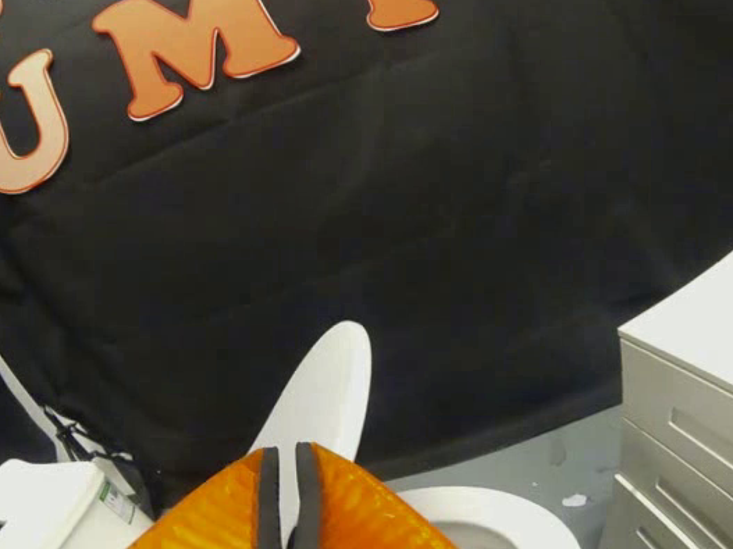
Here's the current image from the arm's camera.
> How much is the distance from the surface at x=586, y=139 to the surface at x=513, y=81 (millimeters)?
214 mm.
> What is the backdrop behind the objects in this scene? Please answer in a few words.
A black sheet-like covering
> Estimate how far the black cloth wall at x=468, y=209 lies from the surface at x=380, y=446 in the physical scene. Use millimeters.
675 mm.
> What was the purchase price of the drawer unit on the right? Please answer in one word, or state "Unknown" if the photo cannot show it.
Unknown
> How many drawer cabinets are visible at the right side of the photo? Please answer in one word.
One
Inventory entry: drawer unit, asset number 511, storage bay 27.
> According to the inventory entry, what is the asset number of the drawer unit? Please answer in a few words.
Asset number 511
